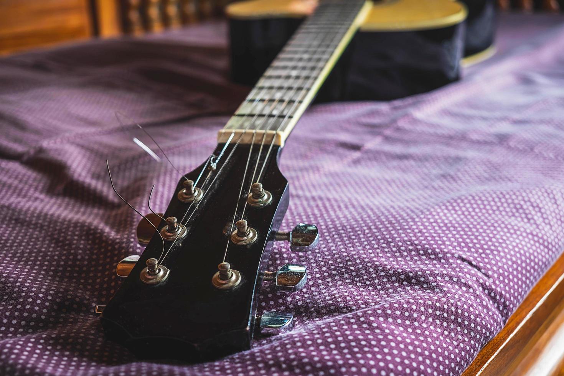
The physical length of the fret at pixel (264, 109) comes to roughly 44 mm.
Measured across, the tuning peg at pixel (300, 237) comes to 17 mm.
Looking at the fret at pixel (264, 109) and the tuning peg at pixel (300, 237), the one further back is the fret.
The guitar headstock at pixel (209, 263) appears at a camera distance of 459 mm.
